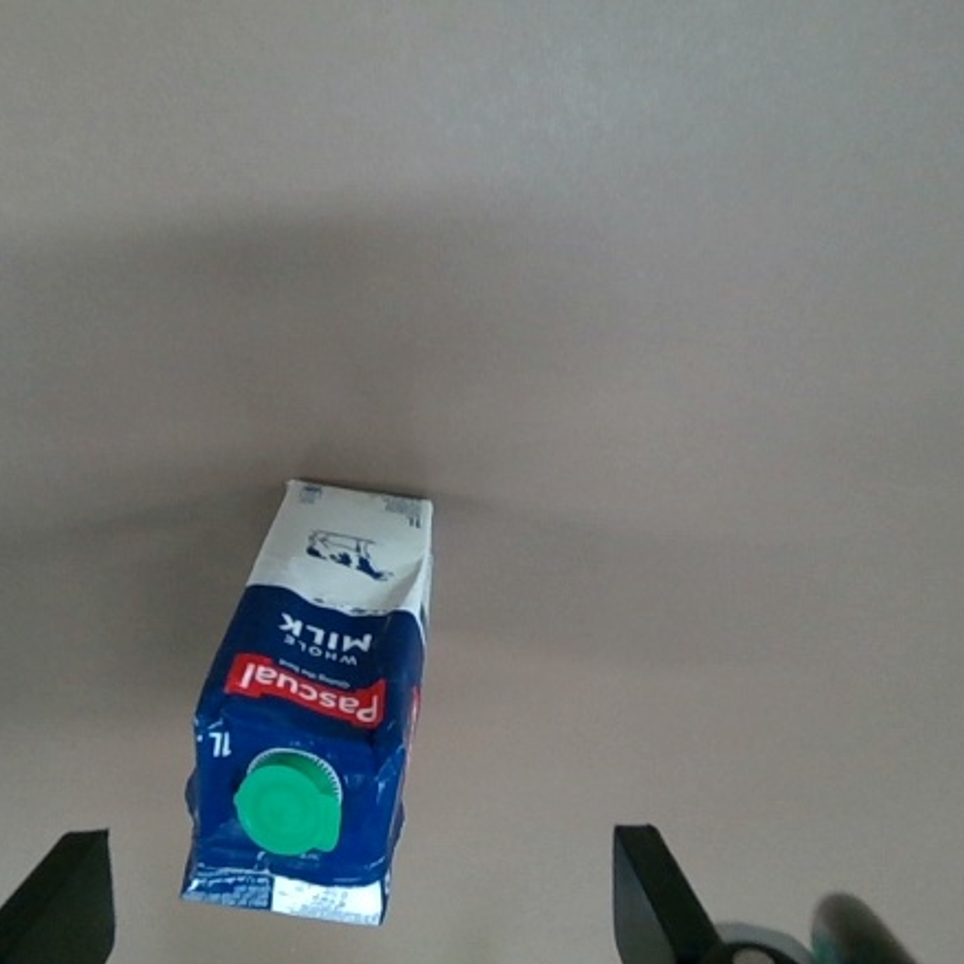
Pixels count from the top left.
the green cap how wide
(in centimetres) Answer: 3.4cm
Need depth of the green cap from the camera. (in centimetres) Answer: 26.5cm
